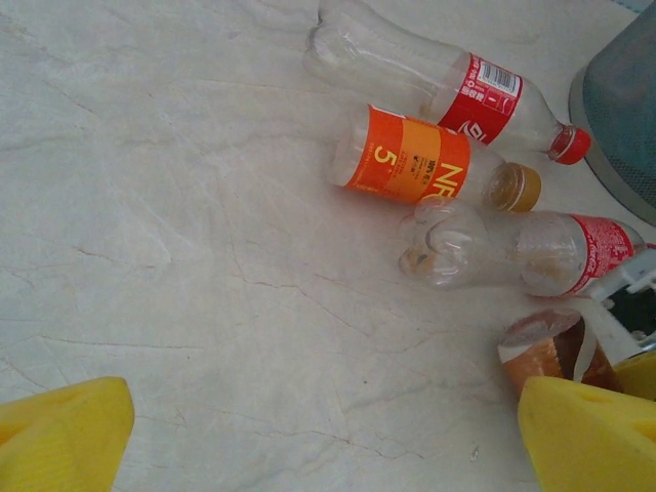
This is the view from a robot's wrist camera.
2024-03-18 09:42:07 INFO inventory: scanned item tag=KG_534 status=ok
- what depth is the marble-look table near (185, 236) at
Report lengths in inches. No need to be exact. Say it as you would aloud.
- Ten inches
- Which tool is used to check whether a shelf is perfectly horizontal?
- A spirit level
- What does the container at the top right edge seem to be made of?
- It seems to be made of mesh, probably metal.
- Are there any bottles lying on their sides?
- Yes, there are bottles lying on their sides.
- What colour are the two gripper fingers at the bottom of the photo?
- Yellow
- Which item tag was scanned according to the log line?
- KG_534
